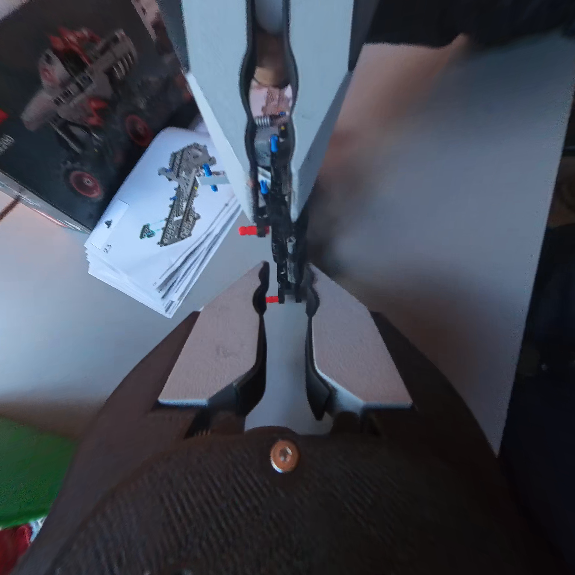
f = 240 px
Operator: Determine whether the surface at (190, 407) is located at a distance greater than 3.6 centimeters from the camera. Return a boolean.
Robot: True
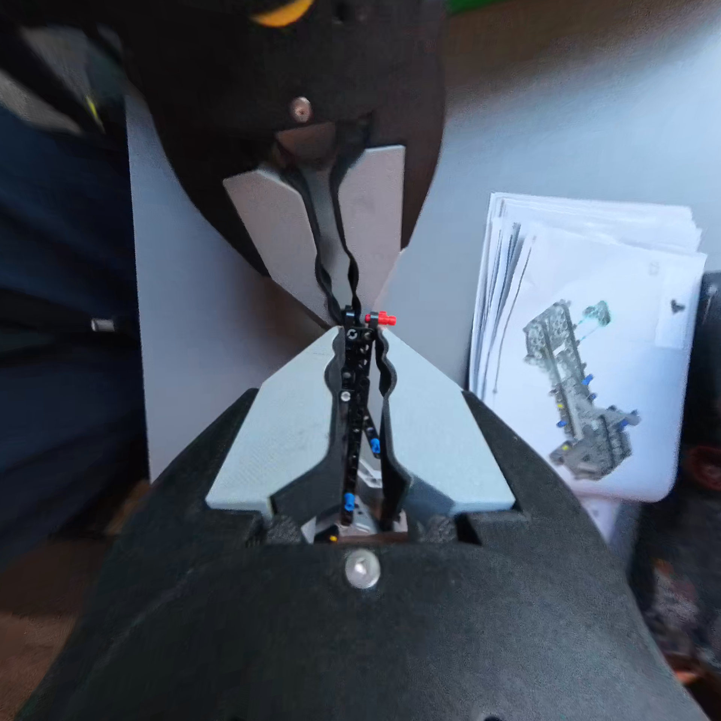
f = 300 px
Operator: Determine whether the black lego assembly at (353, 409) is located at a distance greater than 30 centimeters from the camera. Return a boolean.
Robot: False
